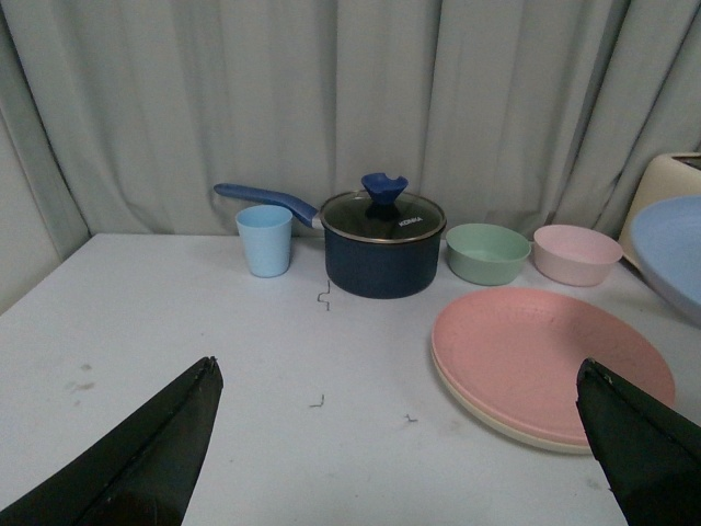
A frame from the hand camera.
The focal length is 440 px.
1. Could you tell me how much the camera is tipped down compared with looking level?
30 deg
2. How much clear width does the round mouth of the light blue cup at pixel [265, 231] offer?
7 cm
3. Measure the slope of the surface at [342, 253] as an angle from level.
86 deg
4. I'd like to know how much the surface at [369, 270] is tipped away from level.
85 deg
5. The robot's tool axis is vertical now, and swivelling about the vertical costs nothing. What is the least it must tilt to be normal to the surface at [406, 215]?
2 deg
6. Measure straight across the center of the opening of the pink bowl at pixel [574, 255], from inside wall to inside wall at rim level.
12 cm
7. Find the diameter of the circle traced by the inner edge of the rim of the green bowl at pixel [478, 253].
11 cm
